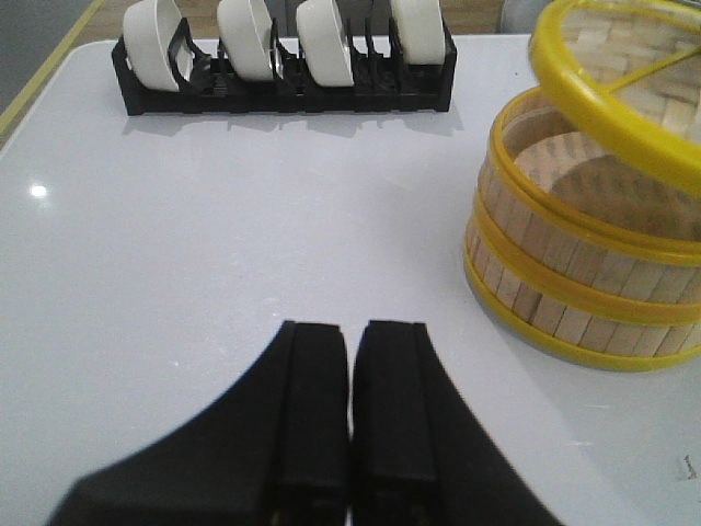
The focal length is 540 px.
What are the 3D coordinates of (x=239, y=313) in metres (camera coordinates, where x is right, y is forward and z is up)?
(-0.092, 0.439, -0.061)

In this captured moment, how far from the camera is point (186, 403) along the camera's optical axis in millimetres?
382

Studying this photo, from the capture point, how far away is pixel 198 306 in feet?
1.457

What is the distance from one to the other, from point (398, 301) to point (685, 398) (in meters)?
0.221

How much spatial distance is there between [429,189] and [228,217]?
0.211m

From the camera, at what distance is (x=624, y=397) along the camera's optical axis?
0.394 m

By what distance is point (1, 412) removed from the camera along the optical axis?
378mm

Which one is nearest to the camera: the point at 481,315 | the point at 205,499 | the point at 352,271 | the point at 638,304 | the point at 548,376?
the point at 205,499

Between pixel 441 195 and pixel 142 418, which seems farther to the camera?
pixel 441 195

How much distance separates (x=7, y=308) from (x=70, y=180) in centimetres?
17.4

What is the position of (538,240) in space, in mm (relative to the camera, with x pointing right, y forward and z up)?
(130, 374, -1)

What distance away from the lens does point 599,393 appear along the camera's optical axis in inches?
15.58

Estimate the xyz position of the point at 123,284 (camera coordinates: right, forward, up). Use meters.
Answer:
(-0.196, 0.463, -0.039)

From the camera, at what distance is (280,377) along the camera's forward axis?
0.300ft

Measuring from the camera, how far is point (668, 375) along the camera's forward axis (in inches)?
16.07

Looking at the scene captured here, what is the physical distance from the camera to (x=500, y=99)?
0.709 metres

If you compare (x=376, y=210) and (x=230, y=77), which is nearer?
(x=376, y=210)

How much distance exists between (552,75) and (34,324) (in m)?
0.419

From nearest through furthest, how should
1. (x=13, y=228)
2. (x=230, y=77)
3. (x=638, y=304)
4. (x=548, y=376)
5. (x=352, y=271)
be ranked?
(x=638, y=304)
(x=548, y=376)
(x=352, y=271)
(x=13, y=228)
(x=230, y=77)

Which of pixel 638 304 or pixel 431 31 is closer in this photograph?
pixel 638 304

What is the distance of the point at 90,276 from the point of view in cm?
47.0

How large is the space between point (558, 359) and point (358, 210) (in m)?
0.231

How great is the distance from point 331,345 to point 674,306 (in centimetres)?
33.6
